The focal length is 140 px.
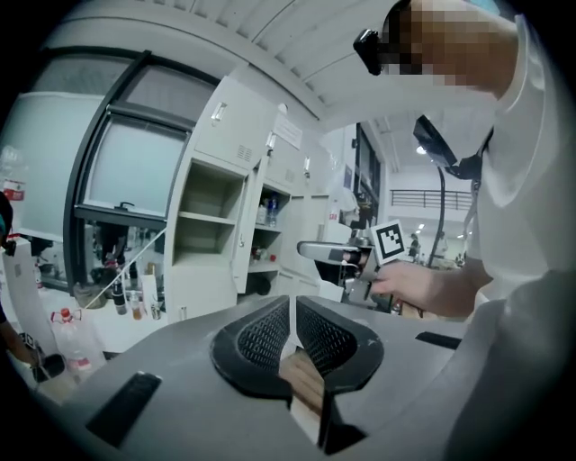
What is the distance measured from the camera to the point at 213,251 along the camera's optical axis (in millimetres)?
795

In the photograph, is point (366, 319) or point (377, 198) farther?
point (377, 198)

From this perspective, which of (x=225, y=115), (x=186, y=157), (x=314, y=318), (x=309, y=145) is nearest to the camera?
(x=314, y=318)

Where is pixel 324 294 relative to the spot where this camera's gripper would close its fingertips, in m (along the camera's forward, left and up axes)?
(0.935, -0.262, -0.483)

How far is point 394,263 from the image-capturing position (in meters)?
0.205

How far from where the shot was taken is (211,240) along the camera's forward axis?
88.1 cm

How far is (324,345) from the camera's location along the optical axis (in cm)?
7.0

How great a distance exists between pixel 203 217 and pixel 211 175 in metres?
0.313

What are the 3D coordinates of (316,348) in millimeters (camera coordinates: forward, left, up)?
(76, -17, -82)

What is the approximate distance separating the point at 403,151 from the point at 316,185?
5709mm

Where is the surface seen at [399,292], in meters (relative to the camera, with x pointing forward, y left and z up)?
(0.204, -0.202, -0.117)

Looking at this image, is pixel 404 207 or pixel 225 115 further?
pixel 404 207

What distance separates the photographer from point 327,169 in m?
1.014

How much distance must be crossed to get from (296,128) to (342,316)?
97.4 centimetres

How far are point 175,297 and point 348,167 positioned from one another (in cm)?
269.1

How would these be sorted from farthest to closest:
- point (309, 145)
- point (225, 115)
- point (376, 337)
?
1. point (309, 145)
2. point (225, 115)
3. point (376, 337)

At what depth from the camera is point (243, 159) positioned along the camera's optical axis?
1.848 feet

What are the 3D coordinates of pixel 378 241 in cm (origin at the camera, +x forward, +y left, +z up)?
(19.9, -14.1, -1.9)

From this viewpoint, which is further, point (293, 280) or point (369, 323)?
point (293, 280)

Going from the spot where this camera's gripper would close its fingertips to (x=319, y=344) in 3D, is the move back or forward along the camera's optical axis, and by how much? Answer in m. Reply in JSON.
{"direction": "back", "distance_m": 0.036}

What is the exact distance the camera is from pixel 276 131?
65.7 centimetres

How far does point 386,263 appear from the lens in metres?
0.205

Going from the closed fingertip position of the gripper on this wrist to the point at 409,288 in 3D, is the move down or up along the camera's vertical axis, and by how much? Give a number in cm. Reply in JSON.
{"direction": "down", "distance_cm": 5.5}

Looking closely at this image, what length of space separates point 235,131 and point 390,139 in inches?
213.69

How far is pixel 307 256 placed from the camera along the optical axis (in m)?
0.238

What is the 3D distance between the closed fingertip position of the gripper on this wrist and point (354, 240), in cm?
19.0

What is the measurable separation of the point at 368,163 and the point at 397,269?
197.10 inches
